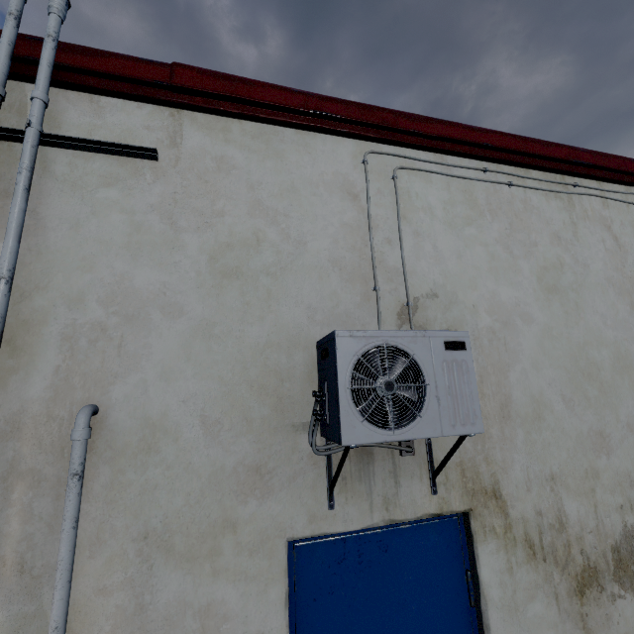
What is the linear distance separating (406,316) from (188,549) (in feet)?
5.87

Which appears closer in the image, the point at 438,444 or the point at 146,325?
the point at 146,325

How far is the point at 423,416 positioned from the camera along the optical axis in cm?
157

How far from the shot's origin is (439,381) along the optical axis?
1.63 meters

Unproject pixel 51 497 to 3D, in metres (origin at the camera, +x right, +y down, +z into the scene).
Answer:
(-1.22, 0.83, 1.46)

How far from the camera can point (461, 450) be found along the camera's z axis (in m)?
2.03

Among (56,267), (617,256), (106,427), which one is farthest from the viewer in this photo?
(617,256)

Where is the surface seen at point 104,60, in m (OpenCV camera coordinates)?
(-1.31, -1.57, 1.95)

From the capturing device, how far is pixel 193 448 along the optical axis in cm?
165

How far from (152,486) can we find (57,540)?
1.36 ft

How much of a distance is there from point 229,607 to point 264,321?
143cm

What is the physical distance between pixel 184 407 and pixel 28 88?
2096 mm

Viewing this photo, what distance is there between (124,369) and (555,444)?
9.19ft

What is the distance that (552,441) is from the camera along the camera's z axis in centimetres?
222

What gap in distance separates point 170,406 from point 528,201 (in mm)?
3165

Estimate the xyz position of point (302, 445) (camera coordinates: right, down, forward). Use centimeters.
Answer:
(-8, 73, 179)

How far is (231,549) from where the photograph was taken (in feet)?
5.21

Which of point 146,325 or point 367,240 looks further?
point 367,240

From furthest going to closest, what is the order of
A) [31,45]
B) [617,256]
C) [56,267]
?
[617,256], [31,45], [56,267]

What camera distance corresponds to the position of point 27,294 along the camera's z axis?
1.62 metres

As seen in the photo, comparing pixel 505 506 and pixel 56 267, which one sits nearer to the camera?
pixel 56 267

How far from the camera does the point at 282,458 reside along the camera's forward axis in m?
1.75

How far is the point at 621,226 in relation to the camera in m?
2.98
